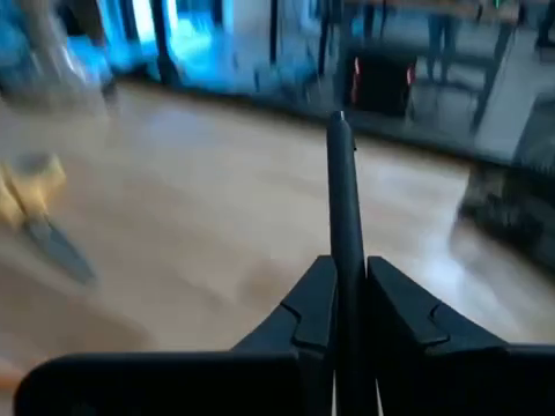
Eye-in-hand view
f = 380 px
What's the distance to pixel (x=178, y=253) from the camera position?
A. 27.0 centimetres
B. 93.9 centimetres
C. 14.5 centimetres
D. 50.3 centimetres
A
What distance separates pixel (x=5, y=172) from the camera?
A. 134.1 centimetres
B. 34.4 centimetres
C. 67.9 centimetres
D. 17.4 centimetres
B
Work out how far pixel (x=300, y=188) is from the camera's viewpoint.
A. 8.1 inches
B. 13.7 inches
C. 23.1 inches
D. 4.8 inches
B
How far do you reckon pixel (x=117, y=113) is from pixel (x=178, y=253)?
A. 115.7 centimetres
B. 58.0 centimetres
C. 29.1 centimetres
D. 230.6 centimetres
C
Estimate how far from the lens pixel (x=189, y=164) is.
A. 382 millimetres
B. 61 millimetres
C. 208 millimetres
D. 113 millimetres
A
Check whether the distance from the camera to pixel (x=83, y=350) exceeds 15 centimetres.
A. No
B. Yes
B
